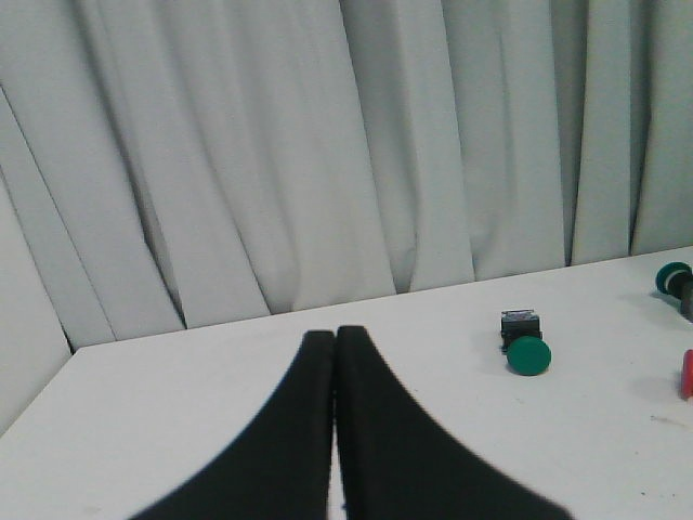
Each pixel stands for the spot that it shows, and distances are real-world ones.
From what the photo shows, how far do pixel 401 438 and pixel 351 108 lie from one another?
0.564 meters

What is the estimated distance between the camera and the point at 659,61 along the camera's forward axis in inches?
23.86

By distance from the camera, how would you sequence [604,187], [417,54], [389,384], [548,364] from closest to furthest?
[389,384], [548,364], [417,54], [604,187]

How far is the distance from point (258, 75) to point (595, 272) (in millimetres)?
480

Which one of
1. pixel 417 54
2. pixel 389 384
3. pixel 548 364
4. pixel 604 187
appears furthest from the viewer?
pixel 604 187

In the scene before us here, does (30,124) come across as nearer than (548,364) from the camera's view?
No

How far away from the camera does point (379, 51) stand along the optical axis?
1.956 feet

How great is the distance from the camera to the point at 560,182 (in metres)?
0.660

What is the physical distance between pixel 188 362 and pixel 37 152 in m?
0.288

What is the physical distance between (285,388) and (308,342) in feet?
0.070

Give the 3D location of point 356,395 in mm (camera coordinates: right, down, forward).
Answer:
(2, 24, 82)

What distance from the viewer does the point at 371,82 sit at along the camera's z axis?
0.612 metres

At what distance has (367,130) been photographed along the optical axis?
2.072ft

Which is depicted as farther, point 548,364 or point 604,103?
point 604,103

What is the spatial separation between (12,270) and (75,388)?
0.151 metres

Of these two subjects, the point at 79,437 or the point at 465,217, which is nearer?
the point at 79,437

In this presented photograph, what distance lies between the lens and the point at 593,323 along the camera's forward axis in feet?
1.859

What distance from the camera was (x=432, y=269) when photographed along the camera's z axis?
68.4cm

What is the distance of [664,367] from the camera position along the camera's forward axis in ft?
1.569

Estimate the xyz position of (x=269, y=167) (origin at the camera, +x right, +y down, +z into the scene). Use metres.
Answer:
(-0.092, -0.084, 0.632)

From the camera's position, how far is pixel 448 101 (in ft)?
1.980

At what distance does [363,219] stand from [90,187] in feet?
1.044

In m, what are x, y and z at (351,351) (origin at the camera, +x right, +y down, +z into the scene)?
(0.001, 0.021, 0.099)
